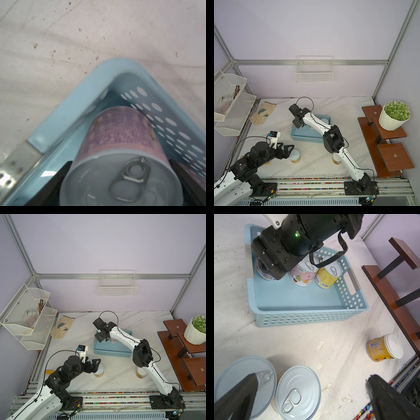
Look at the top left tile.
1. I'd like to know the vertical offset, gripper frame, from my fingers' line to the basket located at (71,110). No need to be exact. Reply in plain English.
Estimate: 6 centimeters up.
2. Align with the basket located at (71,110): left or right? Reply in plain English.
Hmm, left.
